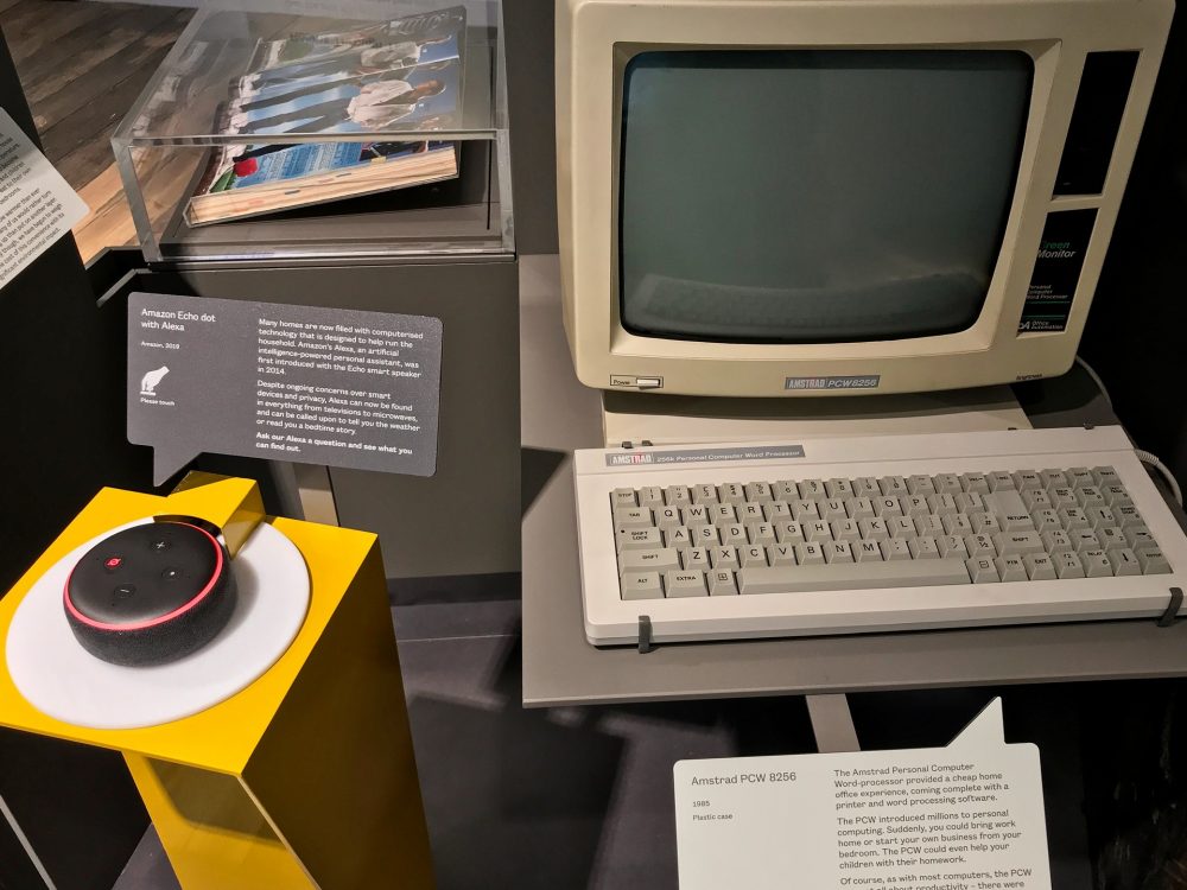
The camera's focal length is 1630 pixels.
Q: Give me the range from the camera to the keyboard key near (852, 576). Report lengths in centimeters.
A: 100.6 cm.
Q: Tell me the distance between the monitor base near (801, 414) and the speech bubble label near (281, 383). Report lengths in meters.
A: 0.381 m.
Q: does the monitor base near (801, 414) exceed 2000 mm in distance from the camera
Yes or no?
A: No.
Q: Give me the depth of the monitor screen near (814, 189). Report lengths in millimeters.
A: 1036 mm.
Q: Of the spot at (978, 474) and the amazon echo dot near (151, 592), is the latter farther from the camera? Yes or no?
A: No.
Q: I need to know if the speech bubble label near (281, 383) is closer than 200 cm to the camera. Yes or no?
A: Yes.
